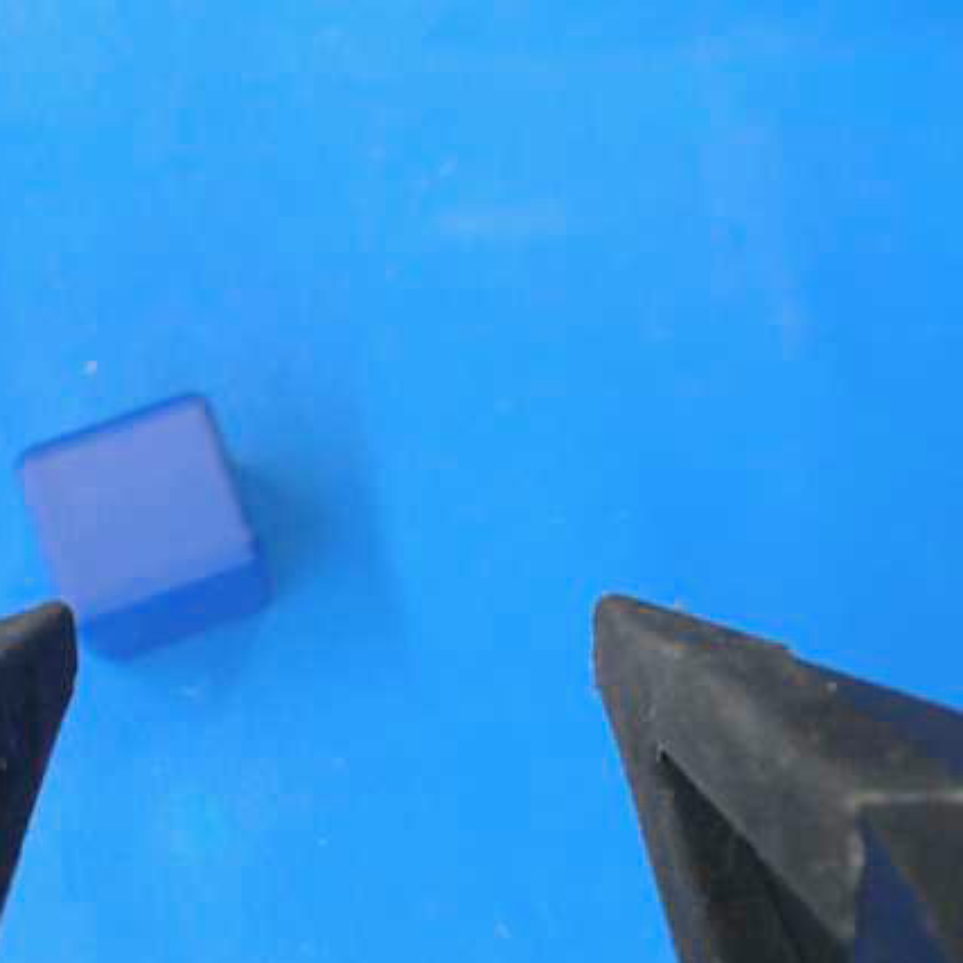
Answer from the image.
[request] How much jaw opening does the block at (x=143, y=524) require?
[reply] Looks like 0.039 m.
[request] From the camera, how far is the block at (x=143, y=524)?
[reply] Maybe 0.277 m.
